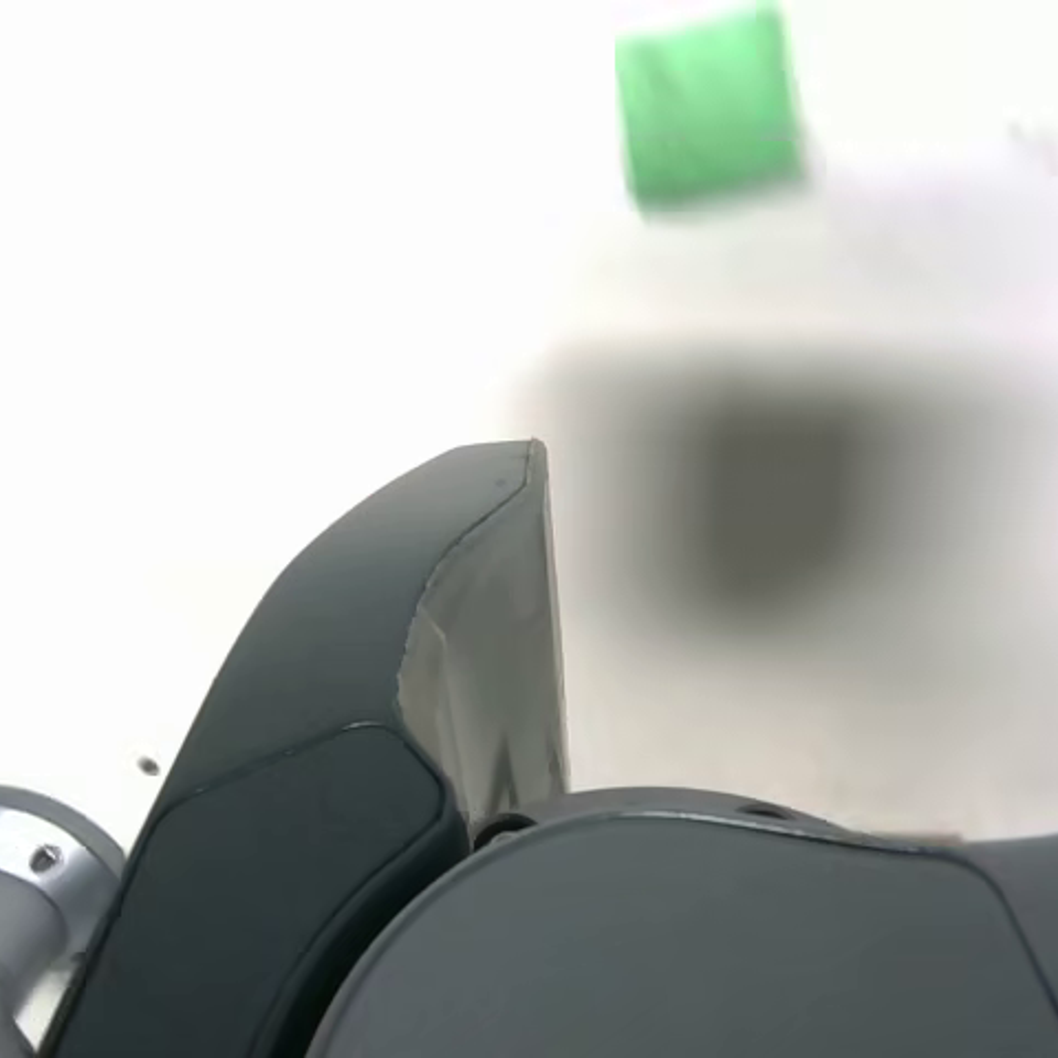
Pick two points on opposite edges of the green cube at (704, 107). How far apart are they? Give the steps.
Actual size ≈ 4.6 cm
Edge pixels: (623, 120), (795, 93)
Size in pixels = √((795 - 623)² + (120 - 93)²) = 174 px
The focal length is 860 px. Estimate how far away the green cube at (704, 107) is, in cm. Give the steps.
Distance from the camera = focal length · actual size / size in pixels = 860 · 4.6 / 174 = 22.7 cm
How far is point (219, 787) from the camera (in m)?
0.07
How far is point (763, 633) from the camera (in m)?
0.30
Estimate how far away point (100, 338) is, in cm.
27.5
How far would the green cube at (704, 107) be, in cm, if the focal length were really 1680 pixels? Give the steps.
Distance from the camera = focal length · actual size / size in pixels = 1680 · 4.6 / 174 = 44.4 cm
